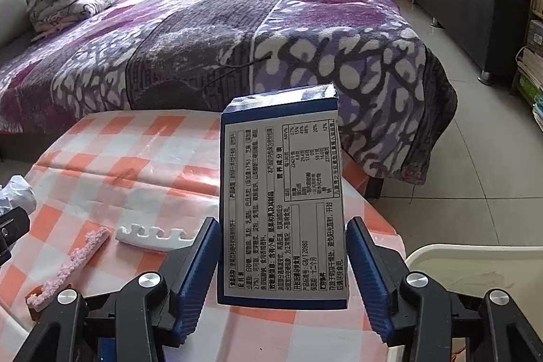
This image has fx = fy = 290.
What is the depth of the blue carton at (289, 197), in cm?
11.6
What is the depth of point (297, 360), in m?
0.185
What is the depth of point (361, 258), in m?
0.090
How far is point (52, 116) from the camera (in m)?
0.581
